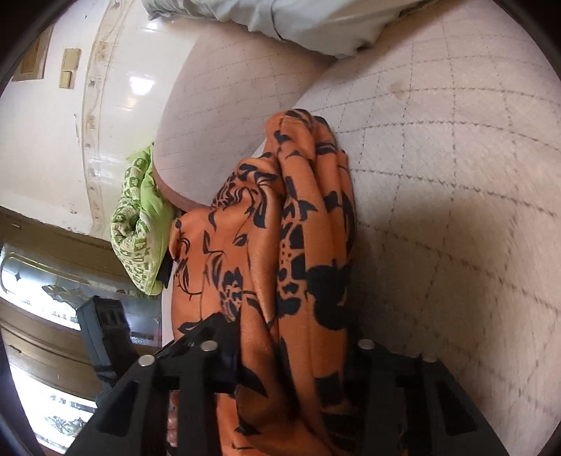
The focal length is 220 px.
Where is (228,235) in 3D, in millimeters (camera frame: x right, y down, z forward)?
(-37, -8, 143)

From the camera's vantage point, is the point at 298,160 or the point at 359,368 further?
the point at 298,160

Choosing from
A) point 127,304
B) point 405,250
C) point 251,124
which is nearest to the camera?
point 405,250

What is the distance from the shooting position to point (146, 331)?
1.008 m

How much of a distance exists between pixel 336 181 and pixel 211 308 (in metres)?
0.124

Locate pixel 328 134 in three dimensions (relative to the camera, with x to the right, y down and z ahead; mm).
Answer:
(34, -83, 144)

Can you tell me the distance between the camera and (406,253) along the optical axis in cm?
9.6

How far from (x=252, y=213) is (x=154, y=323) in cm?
128.5

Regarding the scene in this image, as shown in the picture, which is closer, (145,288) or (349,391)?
(349,391)

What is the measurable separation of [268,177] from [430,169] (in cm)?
9.0

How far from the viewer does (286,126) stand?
0.132m

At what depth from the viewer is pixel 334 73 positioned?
0.629 ft

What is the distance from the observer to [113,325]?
0.164 meters

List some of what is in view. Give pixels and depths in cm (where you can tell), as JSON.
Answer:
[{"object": "quilted seat", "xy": [455, 210], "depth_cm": 7.5}, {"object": "white tiled wall", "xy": [52, 140]}, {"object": "garment", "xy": [280, 245], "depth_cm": 9.7}, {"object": "green cushion", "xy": [137, 235], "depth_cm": 44.4}]

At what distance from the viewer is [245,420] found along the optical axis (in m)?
0.067

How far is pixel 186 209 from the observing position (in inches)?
20.05

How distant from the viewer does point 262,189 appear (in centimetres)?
11.5

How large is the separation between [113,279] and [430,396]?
1.436 meters
